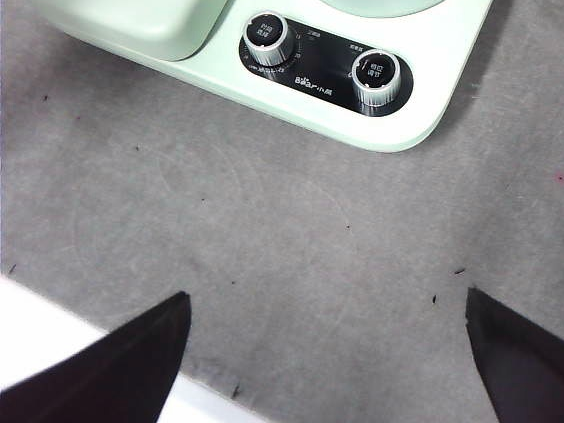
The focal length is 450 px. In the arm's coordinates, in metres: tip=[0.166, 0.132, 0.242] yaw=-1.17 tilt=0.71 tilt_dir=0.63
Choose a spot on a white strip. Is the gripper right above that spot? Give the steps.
White strip: pixel (41, 333)
Where the gripper would land: (385, 332)
Offset right in the picture ≈ -0.275 m
Offset up in the picture ≈ -0.002 m
Picture right, in the arm's axes = (cos(yaw), sin(yaw)) = (cos(-1.17), sin(-1.17)) = (0.390, -0.921)
Picture up, in the arm's axes = (-sin(yaw), cos(yaw)) = (0.921, 0.390)
Move = offset right × picture right + offset up × picture up = -0.275 × (0.390, -0.921) + (-0.002) × (0.921, 0.390) = (-0.109, 0.252) m
Target = tip + move = (0.166, 0.132) + (-0.109, 0.252) = (0.057, 0.384) m
Distance to move = √((-0.109)² + 0.252²) = 0.275 m
Lined up (within 0.02 m)? 0.275 ≥ 0.02, so no
